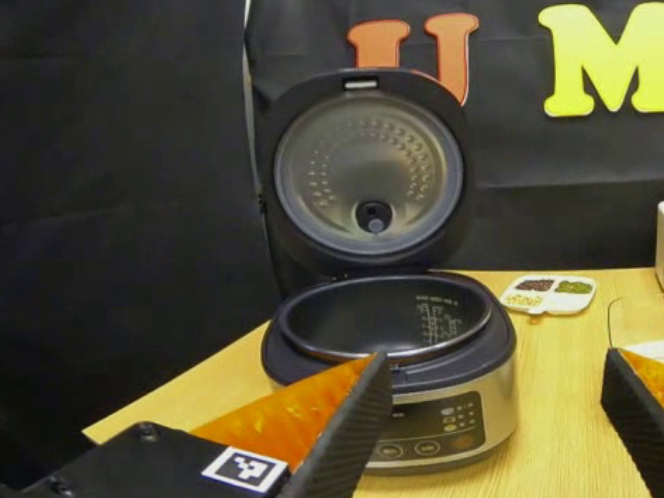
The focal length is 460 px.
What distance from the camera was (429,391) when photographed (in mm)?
302

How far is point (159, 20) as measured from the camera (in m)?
0.867

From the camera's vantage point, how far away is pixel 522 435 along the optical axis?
38.1 cm

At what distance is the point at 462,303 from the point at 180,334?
806 millimetres

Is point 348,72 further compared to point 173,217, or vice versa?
point 173,217

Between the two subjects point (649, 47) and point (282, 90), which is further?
point (282, 90)

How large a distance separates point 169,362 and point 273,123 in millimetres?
830

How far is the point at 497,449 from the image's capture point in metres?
0.371

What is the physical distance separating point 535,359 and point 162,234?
81.9 cm

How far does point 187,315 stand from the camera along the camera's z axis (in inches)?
41.52

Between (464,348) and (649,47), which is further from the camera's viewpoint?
(649,47)

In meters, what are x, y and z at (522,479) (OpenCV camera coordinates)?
(0.135, 0.236, 0.322)

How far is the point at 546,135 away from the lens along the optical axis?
0.825 meters

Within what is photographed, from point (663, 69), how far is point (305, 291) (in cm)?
85.1

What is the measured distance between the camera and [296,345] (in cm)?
36.5

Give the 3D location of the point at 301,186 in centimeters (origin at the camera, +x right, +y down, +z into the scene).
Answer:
(-3.3, -7.2, 47.0)

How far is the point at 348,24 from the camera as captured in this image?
0.957 metres
